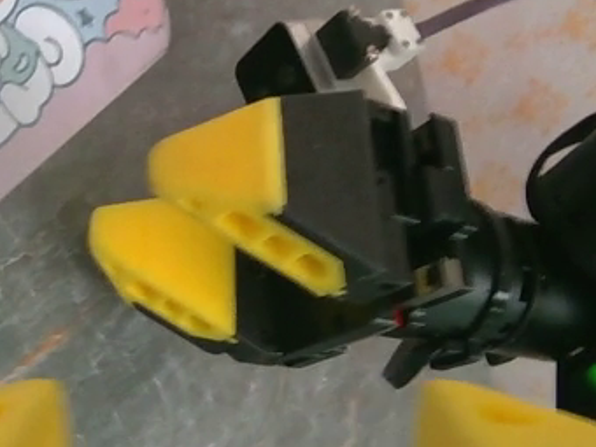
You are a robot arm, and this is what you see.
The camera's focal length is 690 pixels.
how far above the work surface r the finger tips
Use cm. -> ~13.8 cm
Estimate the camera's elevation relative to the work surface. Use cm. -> ~19.5 cm
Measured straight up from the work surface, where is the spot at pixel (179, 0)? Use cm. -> ~0.0 cm
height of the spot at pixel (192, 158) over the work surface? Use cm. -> ~8.5 cm
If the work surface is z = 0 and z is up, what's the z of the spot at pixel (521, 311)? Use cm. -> ~13.7 cm
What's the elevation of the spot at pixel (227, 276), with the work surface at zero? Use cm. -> ~5.2 cm
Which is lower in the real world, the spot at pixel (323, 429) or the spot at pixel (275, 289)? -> The spot at pixel (323, 429)
